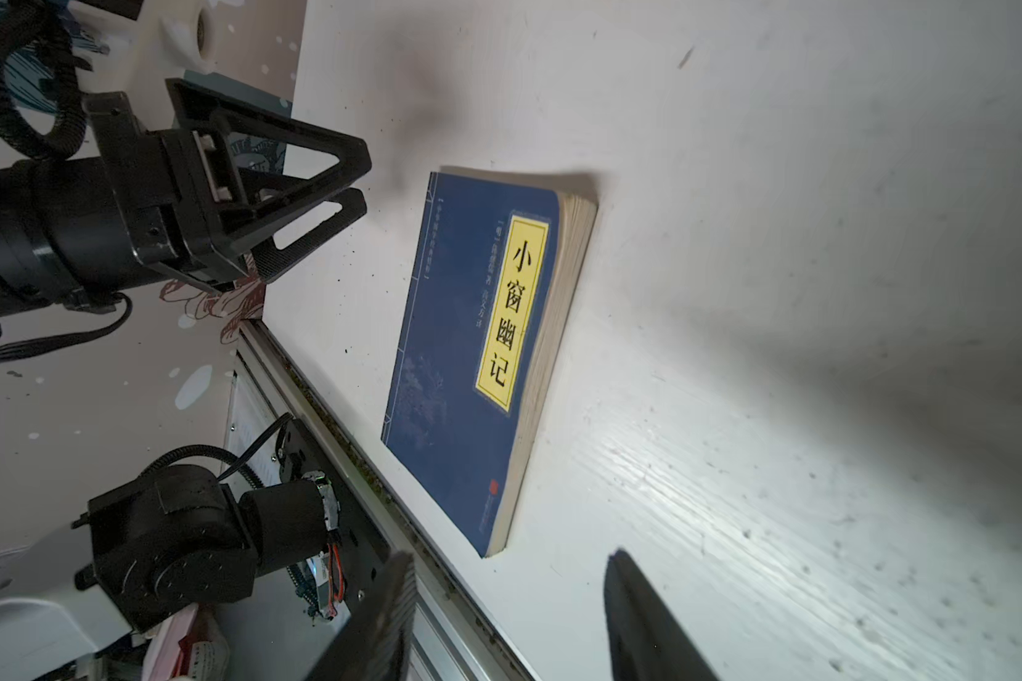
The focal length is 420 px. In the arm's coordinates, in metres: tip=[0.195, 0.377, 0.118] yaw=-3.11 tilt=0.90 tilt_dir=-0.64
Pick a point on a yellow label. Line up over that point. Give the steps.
Yellow label: at (512, 313)
Where the gripper would land: (688, 474)
Gap right in the picture ~ -0.081 m
Gap up in the picture ~ 0.066 m
Picture right, in the arm's axes = (cos(yaw), sin(yaw)) = (cos(-3.11), sin(-3.11)) = (-1.000, -0.032)
Picture up, in the arm's axes = (-sin(yaw), cos(yaw)) = (0.032, -1.000)
Move = gap right * picture right + gap up * picture up = -0.081 * (-1.000, -0.032) + 0.066 * (0.032, -1.000) = (0.083, -0.063) m
New position = tip + move = (0.195, 0.377) + (0.083, -0.063) = (0.278, 0.314) m
Length of the move = sqrt(0.083**2 + (-0.063)**2) = 0.104 m
Lined up before moving (within 0.02 m)? 0.104 >= 0.02, so no
